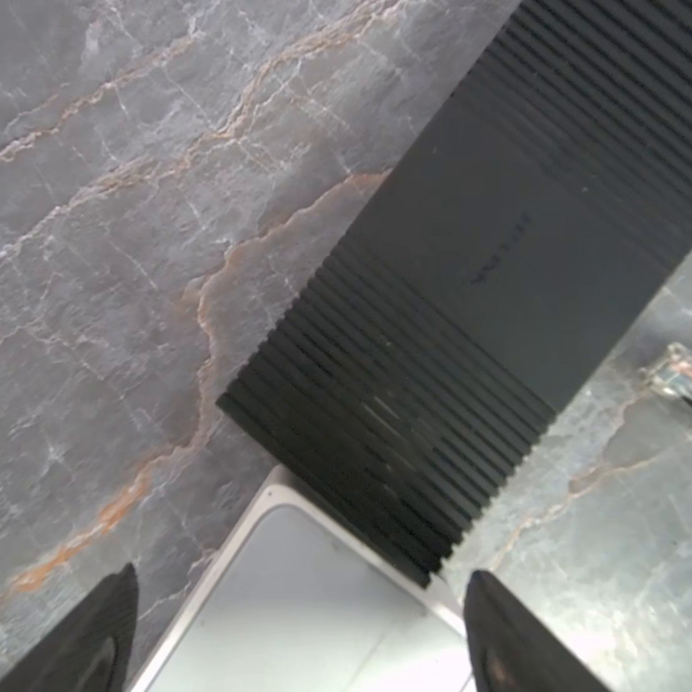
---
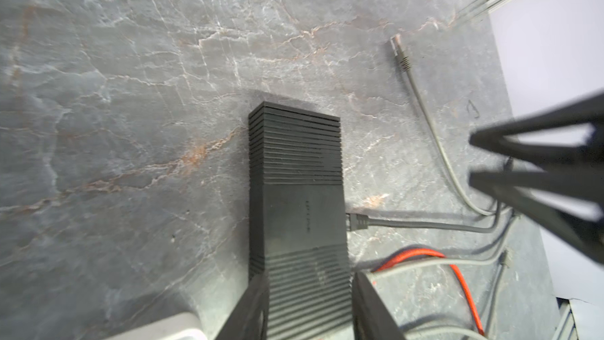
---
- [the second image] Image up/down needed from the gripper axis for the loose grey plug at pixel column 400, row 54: up
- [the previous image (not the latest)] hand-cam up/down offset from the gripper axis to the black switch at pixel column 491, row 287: up 6.0 centimeters
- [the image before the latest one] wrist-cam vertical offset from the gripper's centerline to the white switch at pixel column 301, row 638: down 3.8 centimeters
